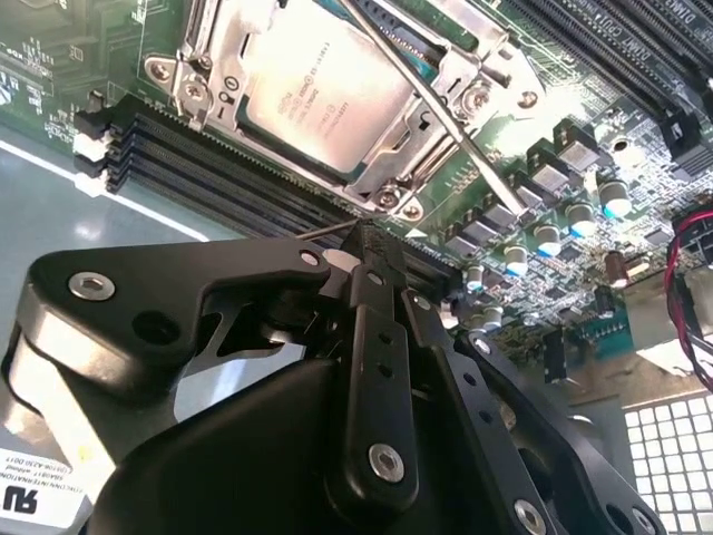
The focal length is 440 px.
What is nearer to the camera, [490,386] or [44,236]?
[490,386]

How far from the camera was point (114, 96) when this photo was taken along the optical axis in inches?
5.76

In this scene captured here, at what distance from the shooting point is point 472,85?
11.5 centimetres

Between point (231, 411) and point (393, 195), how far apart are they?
3.93 inches

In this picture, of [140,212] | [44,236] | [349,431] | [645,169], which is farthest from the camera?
[140,212]

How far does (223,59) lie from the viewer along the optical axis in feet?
0.40

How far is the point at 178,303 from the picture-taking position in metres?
0.08

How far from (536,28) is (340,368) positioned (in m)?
0.09

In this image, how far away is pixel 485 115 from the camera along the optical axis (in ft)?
0.40

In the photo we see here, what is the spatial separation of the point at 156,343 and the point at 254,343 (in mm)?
33

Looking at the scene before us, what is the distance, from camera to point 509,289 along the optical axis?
7.43 inches

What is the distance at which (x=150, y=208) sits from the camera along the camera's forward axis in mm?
182

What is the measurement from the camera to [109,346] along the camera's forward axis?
0.06 metres

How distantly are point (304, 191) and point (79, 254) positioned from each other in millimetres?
101

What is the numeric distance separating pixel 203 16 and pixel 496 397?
0.12 meters

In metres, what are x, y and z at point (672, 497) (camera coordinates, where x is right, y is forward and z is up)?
(0.111, 0.153, -0.081)

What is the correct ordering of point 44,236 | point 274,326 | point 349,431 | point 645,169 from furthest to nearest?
point 44,236 > point 645,169 > point 274,326 > point 349,431

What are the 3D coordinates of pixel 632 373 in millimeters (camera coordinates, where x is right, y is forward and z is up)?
(115, 182, -45)

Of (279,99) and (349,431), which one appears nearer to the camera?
(349,431)

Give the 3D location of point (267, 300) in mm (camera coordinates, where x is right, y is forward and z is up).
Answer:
(-21, 104, -8)

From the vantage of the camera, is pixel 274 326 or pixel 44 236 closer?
pixel 274 326

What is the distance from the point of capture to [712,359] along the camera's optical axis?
0.494 ft

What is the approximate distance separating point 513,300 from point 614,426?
0.07 m
